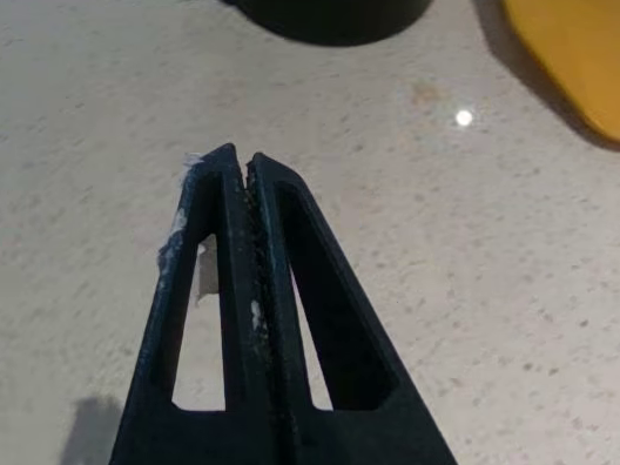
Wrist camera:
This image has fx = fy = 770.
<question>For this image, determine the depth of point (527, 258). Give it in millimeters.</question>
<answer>Approximately 384mm</answer>
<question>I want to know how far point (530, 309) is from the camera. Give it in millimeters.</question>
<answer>Approximately 370mm</answer>
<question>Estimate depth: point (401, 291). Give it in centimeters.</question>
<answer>Approximately 36.4cm</answer>
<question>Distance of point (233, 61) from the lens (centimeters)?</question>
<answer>Approximately 42.0cm</answer>
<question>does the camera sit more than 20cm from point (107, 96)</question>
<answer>Yes</answer>
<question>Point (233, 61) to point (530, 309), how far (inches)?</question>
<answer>Approximately 7.8in</answer>
